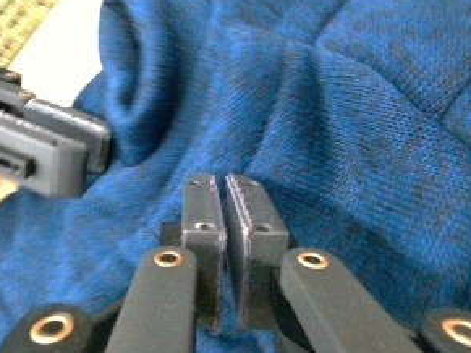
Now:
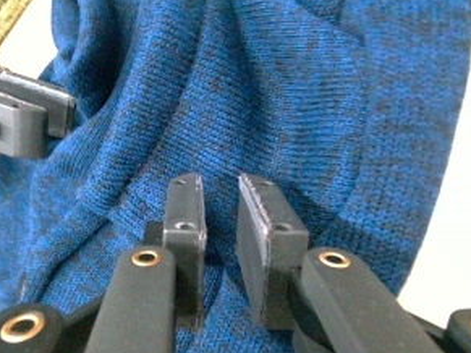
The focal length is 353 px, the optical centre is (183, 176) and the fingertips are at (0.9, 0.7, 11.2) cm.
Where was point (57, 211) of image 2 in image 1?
[93, 256]
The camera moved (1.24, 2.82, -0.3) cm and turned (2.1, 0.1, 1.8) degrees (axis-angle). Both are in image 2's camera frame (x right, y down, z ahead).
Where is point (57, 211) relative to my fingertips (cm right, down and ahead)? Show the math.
In image 1: (93, 256)
Lens distortion: small
Corrected for the turn = (93, 256) rotated by (-2.1, -0.1, -1.8) degrees = (94, 273)
Parallax in y = 273 - 211 = 62 px
Pixels from centre = 273 - 176 = 97 px
Depth = (focal length * move down - pixels from centre * move ahead) / parallax = (353 * 2.82 - 97 * (-0.3)) / 62 = (995.46 - (-29.1)) / 62 = 1024.56 / 62 = 16.5 cm
Right of the camera = (x - centre x) * depth / focal length = (57 - 183) * 16.5 / 353 = -5.9 cm
Down from the camera = (y - centre y) * depth / focal length = (211 - 176) * 16.5 / 353 = 1.6 cm
Offset = (right, down, depth) - fingertips = (-5.9, 1.6, 16.5) - (0.9, 0.7, 11.2) = (-6.8, 0.9, 5.3) cm
Is that point where the fingertips would close? no
